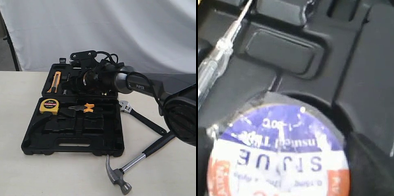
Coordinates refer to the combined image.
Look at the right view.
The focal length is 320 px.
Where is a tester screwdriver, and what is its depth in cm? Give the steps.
Location: (206, 80)
Edge pixels: (208, 54), (226, 66)
Apparent size = sqrt((226 - 208)^2 + (66 - 54)^2) = 22 px
True size ≈ 1.3 cm
Depth = focal length * true size / apparent size = 320 * 1.3 / 22 = 18.9 cm
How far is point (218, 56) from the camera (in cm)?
18.8
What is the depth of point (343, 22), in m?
0.208
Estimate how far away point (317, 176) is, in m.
0.098
